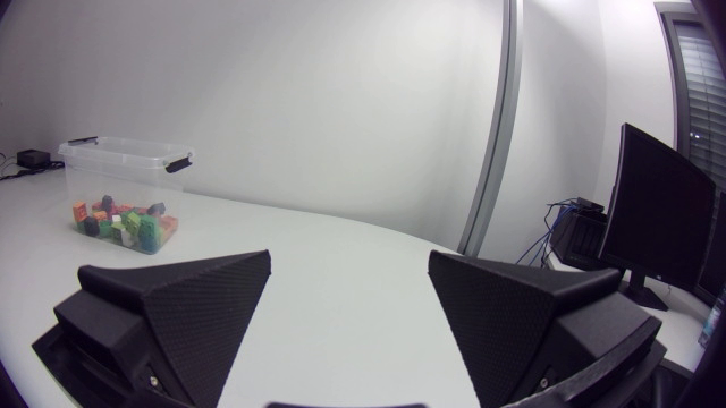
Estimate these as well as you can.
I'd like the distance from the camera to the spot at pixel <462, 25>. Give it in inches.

30 inches.

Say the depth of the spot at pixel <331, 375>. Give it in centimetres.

24 centimetres.

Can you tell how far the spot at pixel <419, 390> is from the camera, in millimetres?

226 millimetres.

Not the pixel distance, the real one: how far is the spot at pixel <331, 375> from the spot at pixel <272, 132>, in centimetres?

67 centimetres.

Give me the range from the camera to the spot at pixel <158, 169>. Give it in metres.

0.32 metres.

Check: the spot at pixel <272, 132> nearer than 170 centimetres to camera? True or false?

True.

